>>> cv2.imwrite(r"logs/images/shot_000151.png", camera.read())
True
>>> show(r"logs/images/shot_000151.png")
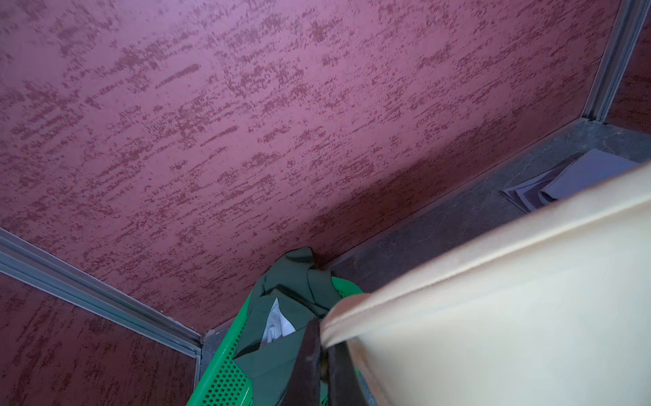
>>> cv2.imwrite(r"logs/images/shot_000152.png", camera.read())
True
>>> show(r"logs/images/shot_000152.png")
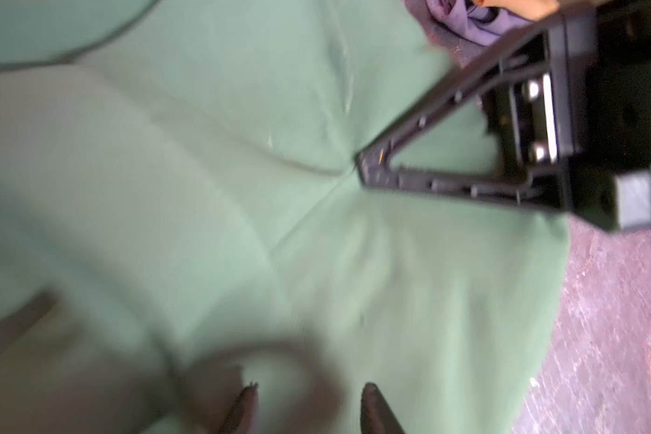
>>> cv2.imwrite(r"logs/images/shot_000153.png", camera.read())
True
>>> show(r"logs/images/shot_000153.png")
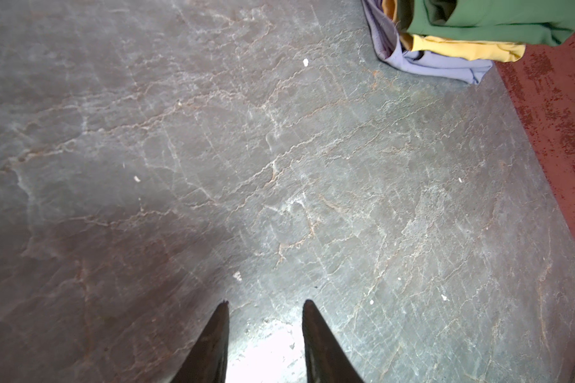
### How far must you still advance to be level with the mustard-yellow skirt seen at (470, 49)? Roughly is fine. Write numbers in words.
Twenty-five centimetres

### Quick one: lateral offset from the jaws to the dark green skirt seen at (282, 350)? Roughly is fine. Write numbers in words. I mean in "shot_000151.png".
Left by seven centimetres

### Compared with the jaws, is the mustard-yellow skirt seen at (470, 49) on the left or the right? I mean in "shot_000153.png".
Right

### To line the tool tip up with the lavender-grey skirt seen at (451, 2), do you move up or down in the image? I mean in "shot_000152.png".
Up

